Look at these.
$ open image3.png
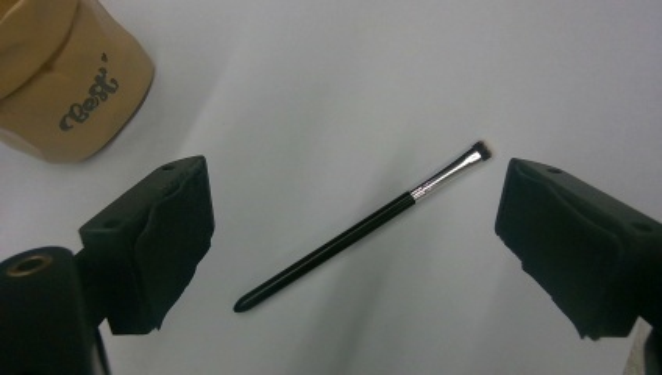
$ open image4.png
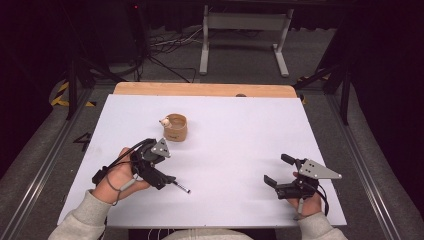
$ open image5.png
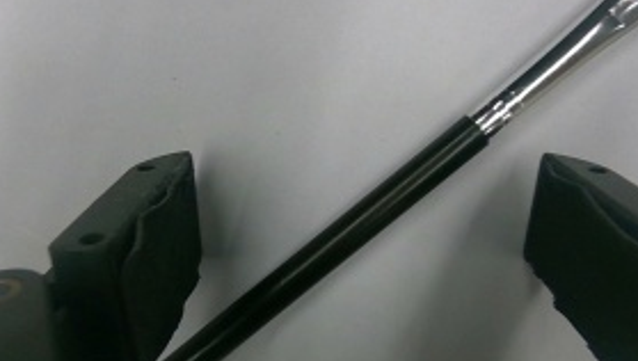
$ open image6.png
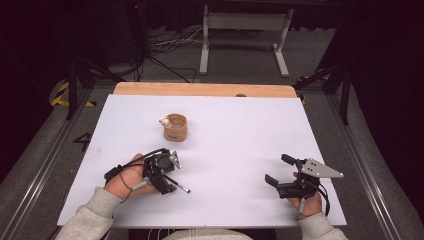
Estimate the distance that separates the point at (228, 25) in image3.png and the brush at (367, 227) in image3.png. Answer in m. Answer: 0.142 m
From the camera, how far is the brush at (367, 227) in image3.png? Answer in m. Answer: 0.169 m
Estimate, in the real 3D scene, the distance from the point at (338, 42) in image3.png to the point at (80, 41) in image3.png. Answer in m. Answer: 0.123 m
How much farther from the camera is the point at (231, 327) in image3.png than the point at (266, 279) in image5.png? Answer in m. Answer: 0.063 m
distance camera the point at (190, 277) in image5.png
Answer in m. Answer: 0.094 m
